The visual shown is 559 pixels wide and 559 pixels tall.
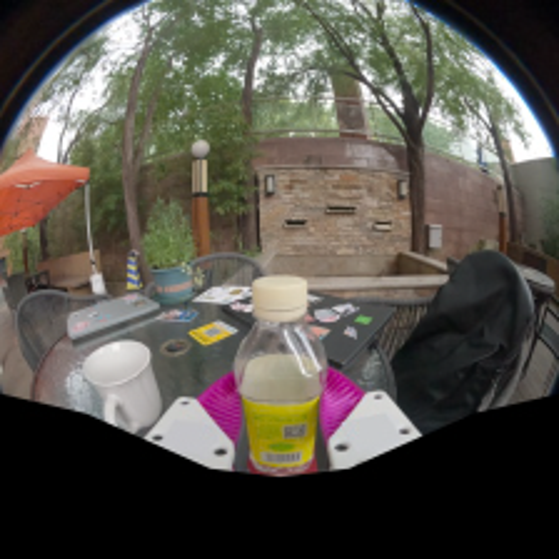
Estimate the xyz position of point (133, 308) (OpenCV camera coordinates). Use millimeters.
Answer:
(-387, 79, 473)

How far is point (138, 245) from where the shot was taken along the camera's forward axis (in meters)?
2.76

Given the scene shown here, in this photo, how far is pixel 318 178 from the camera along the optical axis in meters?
3.08

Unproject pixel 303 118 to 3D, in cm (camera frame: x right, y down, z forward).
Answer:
(36.9, -264.2, 287.3)

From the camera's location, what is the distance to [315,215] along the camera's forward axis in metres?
3.21

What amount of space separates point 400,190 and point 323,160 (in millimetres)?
1336

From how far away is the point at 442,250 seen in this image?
3.01 metres

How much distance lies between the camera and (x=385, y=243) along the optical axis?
316.7cm

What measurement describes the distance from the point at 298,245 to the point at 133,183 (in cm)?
279.0

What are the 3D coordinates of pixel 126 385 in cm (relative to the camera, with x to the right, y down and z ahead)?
(-16.2, 11.2, 16.1)

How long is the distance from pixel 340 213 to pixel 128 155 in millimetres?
3425

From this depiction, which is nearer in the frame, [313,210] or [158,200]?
[158,200]

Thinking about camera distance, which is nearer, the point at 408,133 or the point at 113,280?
the point at 408,133

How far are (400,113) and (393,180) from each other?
1.28 m

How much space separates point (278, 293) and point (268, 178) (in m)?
3.38

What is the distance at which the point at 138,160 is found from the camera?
100.12 inches

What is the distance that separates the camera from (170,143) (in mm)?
2598

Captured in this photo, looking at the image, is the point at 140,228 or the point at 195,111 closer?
the point at 195,111

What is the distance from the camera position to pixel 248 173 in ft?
9.27

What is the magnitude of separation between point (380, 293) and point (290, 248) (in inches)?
74.31

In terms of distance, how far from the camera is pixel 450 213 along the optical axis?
284.3 centimetres
